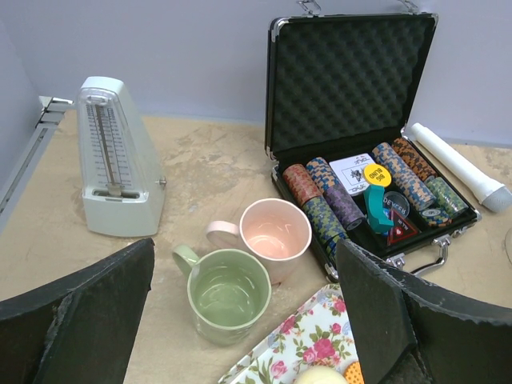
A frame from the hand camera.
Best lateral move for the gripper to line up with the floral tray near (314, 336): right.
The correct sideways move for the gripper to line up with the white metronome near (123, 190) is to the left.
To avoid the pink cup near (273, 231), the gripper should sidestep left.
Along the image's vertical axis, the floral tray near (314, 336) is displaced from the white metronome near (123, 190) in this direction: down.
